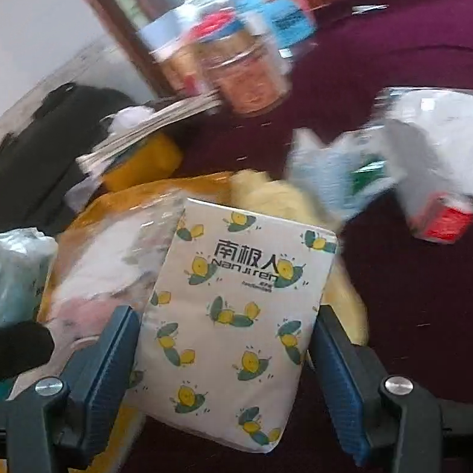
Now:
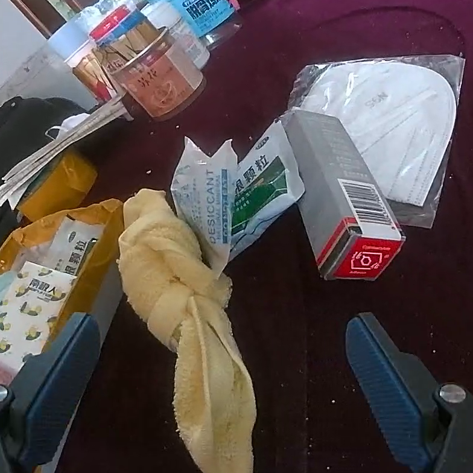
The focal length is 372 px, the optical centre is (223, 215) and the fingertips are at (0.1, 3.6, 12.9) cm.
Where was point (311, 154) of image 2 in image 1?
[406, 151]
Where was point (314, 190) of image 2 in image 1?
[410, 175]
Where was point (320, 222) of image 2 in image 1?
[415, 197]
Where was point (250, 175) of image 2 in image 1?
[355, 163]
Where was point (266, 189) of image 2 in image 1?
[369, 174]
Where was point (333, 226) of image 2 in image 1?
[426, 199]
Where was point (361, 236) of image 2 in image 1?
[447, 207]
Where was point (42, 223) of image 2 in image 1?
[136, 190]
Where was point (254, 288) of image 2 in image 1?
[357, 247]
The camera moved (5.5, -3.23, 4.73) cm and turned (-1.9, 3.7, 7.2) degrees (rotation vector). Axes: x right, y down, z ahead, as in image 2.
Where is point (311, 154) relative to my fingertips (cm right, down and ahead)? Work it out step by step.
In image 1: (406, 151)
Lens distortion: too large to triangulate
Estimated depth ≈ 16.7 cm
Right of the camera = (x - centre x) * depth / focal length = (311 - 223) * 16.7 / 372 = 4.0 cm
Down from the camera = (y - centre y) * depth / focal length = (154 - 215) * 16.7 / 372 = -2.7 cm
Offset = (right, down, depth) - fingertips = (4.0, -2.7, 16.7) - (0.1, 3.6, 12.9) = (3.9, -6.3, 3.8) cm
Is that point where the fingertips would close? no
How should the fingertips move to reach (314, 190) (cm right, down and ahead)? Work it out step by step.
In image 1: (410, 175)
Lens distortion: too large to triangulate
Estimated depth ≈ 15.9 cm
Right of the camera = (x - centre x) * depth / focal length = (314 - 223) * 15.9 / 372 = 3.9 cm
Down from the camera = (y - centre y) * depth / focal length = (190 - 215) * 15.9 / 372 = -1.1 cm
Offset = (right, down, depth) - fingertips = (3.9, -1.1, 15.9) - (0.1, 3.6, 12.9) = (3.8, -4.7, 3.0) cm
Is that point where the fingertips would close? no
